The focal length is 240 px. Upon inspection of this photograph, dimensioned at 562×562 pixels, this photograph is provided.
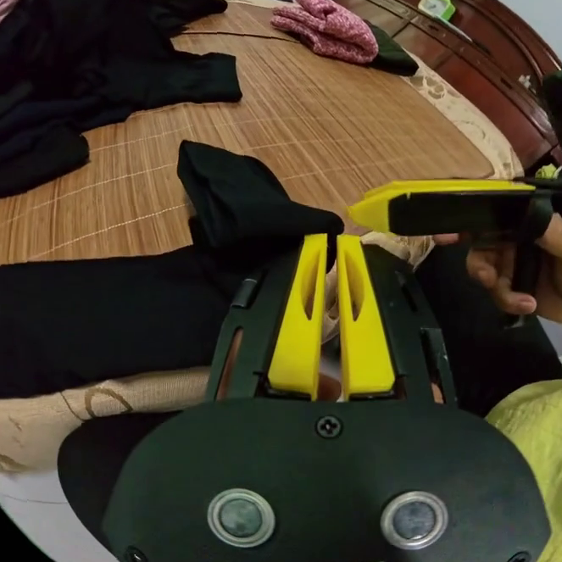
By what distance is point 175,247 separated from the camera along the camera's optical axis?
338 mm

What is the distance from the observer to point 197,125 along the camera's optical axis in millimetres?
431

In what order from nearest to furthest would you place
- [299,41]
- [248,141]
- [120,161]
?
[120,161] < [248,141] < [299,41]

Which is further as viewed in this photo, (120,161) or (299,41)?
(299,41)

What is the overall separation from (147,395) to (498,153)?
64.81 inches

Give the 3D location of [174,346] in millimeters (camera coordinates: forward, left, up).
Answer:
(288, 135, -84)

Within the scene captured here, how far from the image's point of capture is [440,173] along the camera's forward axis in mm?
613

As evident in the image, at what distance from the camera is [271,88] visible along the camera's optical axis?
1.803 feet

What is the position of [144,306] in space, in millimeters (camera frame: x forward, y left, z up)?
(288, 176, -37)

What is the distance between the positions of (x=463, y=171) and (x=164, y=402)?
1107 millimetres

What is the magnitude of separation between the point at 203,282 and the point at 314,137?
428mm

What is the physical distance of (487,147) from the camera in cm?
82.0

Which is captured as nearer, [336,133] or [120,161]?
[120,161]

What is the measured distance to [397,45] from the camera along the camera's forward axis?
887 millimetres

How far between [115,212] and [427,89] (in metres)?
1.66

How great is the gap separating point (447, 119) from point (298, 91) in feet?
3.23

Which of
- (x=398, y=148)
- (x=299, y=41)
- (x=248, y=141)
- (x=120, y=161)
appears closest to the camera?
(x=120, y=161)

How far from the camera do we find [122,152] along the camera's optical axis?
1.198 feet

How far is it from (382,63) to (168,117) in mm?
1265

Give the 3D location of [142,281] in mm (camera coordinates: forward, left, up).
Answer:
(298, 185, -6)

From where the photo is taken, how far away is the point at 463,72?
82.5 centimetres

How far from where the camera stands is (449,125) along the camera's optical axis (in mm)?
879

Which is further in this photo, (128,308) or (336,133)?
(336,133)
